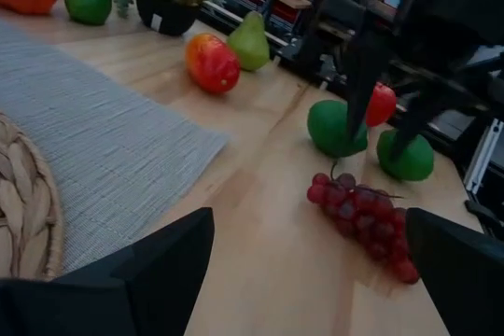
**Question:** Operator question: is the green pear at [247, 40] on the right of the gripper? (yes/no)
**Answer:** no

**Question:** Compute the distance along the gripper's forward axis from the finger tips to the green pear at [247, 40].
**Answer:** Still 43.2 cm.

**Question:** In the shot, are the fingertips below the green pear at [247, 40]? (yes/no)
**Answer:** Yes.

